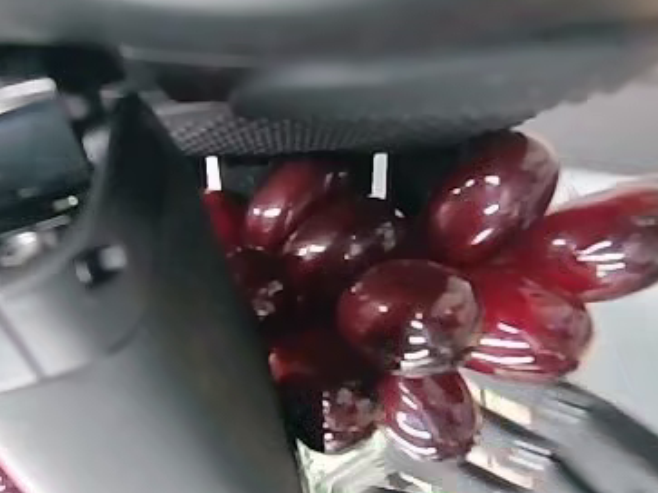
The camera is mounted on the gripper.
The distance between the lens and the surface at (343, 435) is 0.10 metres.
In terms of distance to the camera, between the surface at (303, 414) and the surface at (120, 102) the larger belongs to the surface at (303, 414).
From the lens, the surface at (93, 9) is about 0.05 metres away.
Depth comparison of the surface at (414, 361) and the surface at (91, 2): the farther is the surface at (414, 361).
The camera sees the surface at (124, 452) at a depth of 0.06 metres.
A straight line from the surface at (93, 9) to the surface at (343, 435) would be 0.08 metres long.
